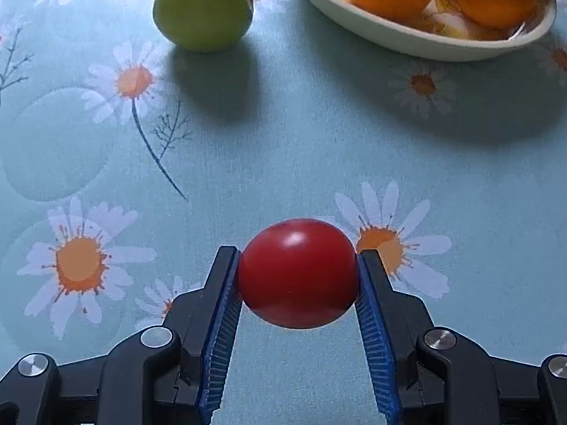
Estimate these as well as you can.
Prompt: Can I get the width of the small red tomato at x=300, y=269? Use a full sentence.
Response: The true width of the small red tomato at x=300, y=269 is 3.2 cm.

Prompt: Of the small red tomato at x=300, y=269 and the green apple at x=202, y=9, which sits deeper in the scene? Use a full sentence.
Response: In terms of distance to the camera, between the small red tomato at x=300, y=269 and the green apple at x=202, y=9 the larger belongs to the green apple.

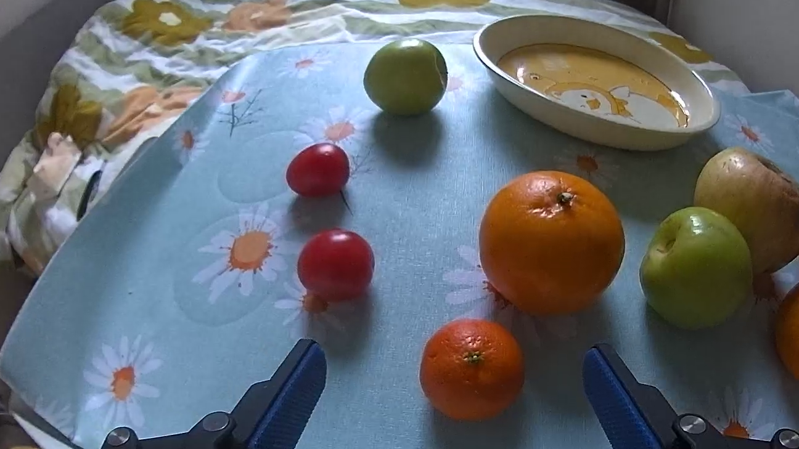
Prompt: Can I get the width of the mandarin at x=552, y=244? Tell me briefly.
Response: The true width of the mandarin at x=552, y=244 is 5.6 cm.

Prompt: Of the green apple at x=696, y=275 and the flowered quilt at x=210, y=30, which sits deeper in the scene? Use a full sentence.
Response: In terms of distance to the camera, between the green apple at x=696, y=275 and the flowered quilt at x=210, y=30 the larger belongs to the flowered quilt.

